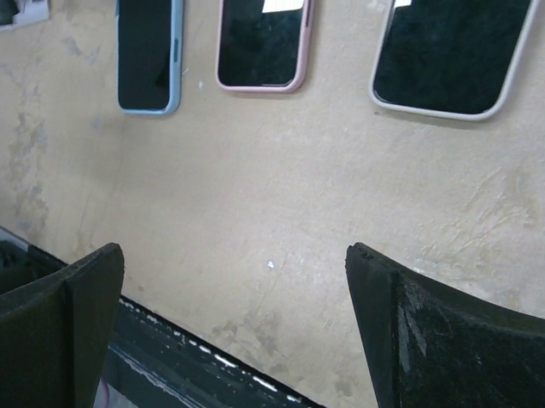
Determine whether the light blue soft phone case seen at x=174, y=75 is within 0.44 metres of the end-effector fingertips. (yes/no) yes
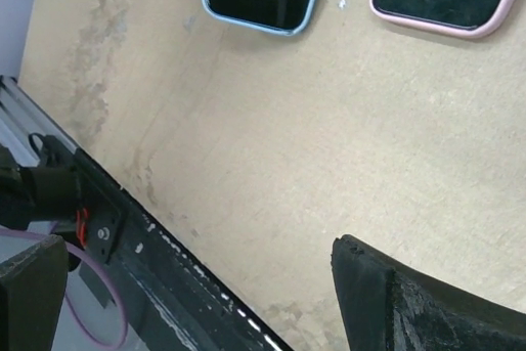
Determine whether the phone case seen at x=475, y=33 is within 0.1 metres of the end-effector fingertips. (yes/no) no
